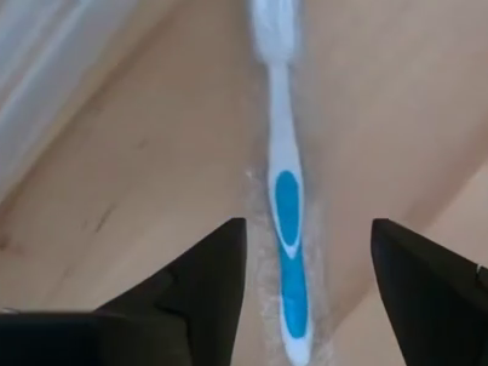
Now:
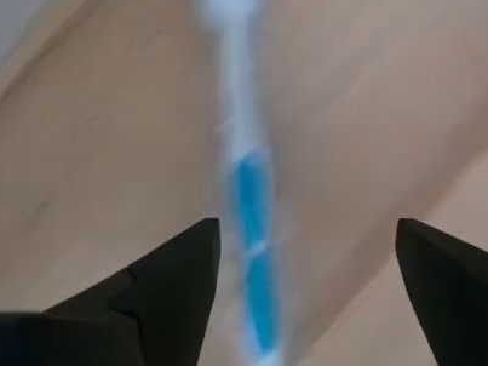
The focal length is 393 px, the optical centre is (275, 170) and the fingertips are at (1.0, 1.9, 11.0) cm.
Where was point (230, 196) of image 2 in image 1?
[268, 203]
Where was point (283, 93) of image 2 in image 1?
[322, 107]
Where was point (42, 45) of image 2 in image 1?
[116, 66]
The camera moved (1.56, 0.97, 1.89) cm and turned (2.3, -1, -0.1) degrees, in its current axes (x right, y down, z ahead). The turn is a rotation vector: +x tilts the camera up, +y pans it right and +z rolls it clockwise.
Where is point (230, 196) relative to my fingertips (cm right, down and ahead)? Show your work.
In image 1: (268, 203)
Lens distortion: small
With the camera's turn undone = (268, 203) rotated by (-2.3, 1, 0.1) degrees = (275, 219)
Shift in x = 275 - 230 = 45 px
Pixels from centre = 275 - 275 = 0 px
Depth = (focal length * move right - pixels from centre * move ahead) / shift = (393 * 1.56 - 0 * 1.89) / 45 = (613.08 - 0) / 45 = 613.08 / 45 = 13.6 cm
Right of the camera = (x - centre x) * depth / focal length = (230 - 275) * 13.6 / 393 = -1.6 cm
Down from the camera = (y - centre y) * depth / focal length = (196 - 170) * 13.6 / 393 = 0.9 cm
Offset = (right, down, depth) - fingertips = (-1.6, 0.9, 13.6) - (1.0, 1.9, 11.0) = (-2.6, -1.0, 2.6) cm
Would closing now pinch that exact spot? no
